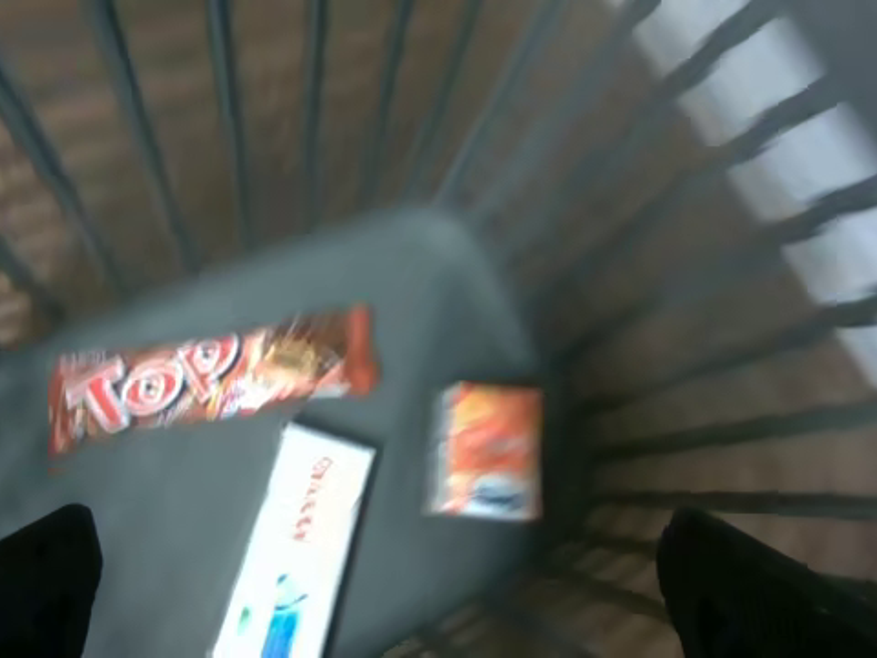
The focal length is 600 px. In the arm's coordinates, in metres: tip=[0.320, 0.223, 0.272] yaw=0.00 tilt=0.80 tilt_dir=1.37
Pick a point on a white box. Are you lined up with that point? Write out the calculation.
White box: pixel (296, 540)
Where the gripper would land if lowered straight down: (281, 531)
Gap right in the image ≈ 0.008 m
Gap up in the image ≈ -0.004 m
Image right, in the arm's axes = (cos(yaw), sin(yaw)) = (cos(0.00), sin(0.00)) = (1.000, 0.000)
Image up, in the arm's axes = (-sin(yaw), cos(yaw)) = (0.000, 1.000)
Move = gap right × image right + gap up × image up = 0.008 × (1.000, 0.000) + (-0.004) × (0.000, 1.000) = (0.008, -0.004) m
New position = tip + move = (0.320, 0.223) + (0.008, -0.004) = (0.328, 0.219) m
Distance to move = √(0.008² + (-0.004)²) = 0.009 m
Lined up (within 0.02 m)? 0.009 < 0.02, so yes
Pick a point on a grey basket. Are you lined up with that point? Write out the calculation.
Grey basket: pixel (150, 110)
Where the gripper would land if lowered straight down: (281, 531)
Gap right in the image ≈ -0.064 m
Gap up in the image ≈ 0.146 m
Image right, in the arm's axes = (cos(yaw), sin(yaw)) = (cos(0.00), sin(0.00)) = (1.000, 0.000)
Image up, in the arm's axes = (-sin(yaw), cos(yaw)) = (0.000, 1.000)
Move = gap right × image right + gap up × image up = -0.064 × (1.000, 0.000) + 0.146 × (0.000, 1.000) = (-0.064, 0.146) m
New position = tip + move = (0.320, 0.223) + (-0.064, 0.146) = (0.256, 0.369) m
Distance to move = √((-0.064)² + 0.146²) = 0.159 m
Lined up (within 0.02 m)? 0.159 ≥ 0.02, so no
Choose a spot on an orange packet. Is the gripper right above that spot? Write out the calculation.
Orange packet: pixel (488, 448)
Where the gripper would land if lowered straight down: (281, 531)
Gap right in the image ≈ 0.111 m
Gap up in the image ≈ 0.045 m
Image right, in the arm's axes = (cos(yaw), sin(yaw)) = (cos(0.00), sin(0.00)) = (1.000, 0.000)
Image up, in the arm's axes = (-sin(yaw), cos(yaw)) = (0.000, 1.000)
Move = gap right × image right + gap up × image up = 0.111 × (1.000, 0.000) + 0.045 × (0.000, 1.000) = (0.111, 0.045) m
New position = tip + move = (0.320, 0.223) + (0.111, 0.045) = (0.431, 0.268) m
Distance to move = √(0.111² + 0.045²) = 0.120 m
Lined up (within 0.02 m)? 0.120 ≥ 0.02, so no
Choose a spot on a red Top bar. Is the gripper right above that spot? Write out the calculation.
Red Top bar: pixel (214, 379)
Where the gripper would land if lowered straight down: (281, 531)
Gap right in the image ≈ -0.042 m
Gap up in the image ≈ 0.082 m
Image right, in the arm's axes = (cos(yaw), sin(yaw)) = (cos(0.00), sin(0.00)) = (1.000, 0.000)
Image up, in the arm's axes = (-sin(yaw), cos(yaw)) = (0.000, 1.000)
Move = gap right × image right + gap up × image up = -0.042 × (1.000, 0.000) + 0.082 × (0.000, 1.000) = (-0.042, 0.082) m
New position = tip + move = (0.320, 0.223) + (-0.042, 0.082) = (0.278, 0.305) m
Distance to move = √((-0.042)² + 0.082²) = 0.092 m
Lined up (within 0.02 m)? 0.092 ≥ 0.02, so no
